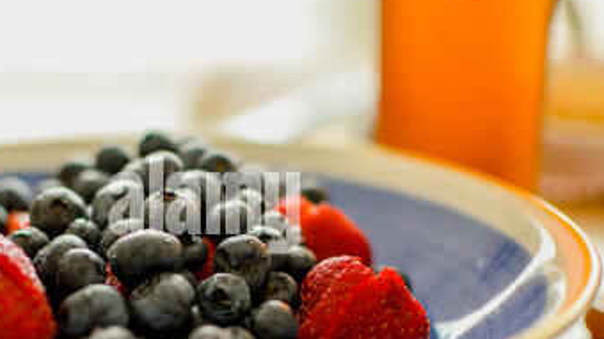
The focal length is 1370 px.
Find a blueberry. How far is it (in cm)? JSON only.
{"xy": [144, 256], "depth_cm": 30.5}
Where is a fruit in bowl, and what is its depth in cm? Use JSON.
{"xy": [150, 281], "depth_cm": 30.2}
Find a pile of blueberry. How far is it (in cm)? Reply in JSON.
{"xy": [162, 267], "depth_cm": 30.6}
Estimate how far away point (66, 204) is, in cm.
34.2
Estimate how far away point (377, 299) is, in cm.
30.9
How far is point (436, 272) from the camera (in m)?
0.36
